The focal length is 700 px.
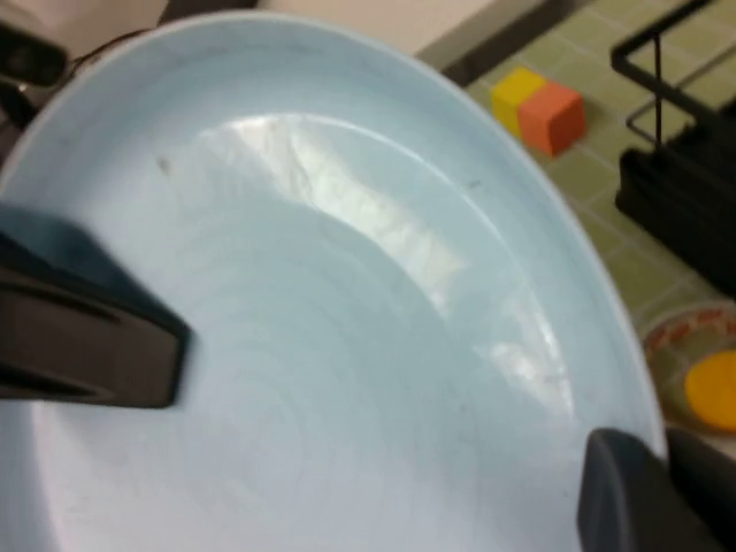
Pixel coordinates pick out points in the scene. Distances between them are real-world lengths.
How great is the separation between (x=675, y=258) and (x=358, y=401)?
0.355m

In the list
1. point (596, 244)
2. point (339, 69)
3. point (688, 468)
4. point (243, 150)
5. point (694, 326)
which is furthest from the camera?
point (596, 244)

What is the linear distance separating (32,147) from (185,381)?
7.3 centimetres

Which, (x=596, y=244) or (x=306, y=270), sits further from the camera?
(x=596, y=244)

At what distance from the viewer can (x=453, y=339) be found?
0.153 meters

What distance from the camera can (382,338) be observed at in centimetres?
16.3

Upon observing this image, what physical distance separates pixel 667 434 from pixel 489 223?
52 mm

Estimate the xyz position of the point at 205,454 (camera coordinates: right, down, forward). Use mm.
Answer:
(-44, 44, 190)

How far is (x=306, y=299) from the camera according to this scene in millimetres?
173

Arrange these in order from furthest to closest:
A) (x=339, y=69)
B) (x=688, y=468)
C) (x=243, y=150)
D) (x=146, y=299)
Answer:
(x=146, y=299)
(x=243, y=150)
(x=339, y=69)
(x=688, y=468)

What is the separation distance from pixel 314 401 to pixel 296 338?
17 millimetres

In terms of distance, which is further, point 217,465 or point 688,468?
point 217,465

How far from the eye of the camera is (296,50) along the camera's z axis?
0.143 metres

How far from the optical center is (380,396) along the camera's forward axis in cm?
16.4

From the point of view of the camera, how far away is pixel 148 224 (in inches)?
7.55

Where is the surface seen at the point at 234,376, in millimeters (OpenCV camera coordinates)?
(-35, 23, 187)

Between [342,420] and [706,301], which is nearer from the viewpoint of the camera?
[342,420]

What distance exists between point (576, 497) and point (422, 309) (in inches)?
1.96

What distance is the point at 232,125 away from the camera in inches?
6.64

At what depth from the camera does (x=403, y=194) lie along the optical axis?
0.499 feet

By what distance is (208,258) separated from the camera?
18.6cm

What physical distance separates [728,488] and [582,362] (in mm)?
40

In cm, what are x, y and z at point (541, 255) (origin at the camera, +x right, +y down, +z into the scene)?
(3.3, -0.7, 13.2)
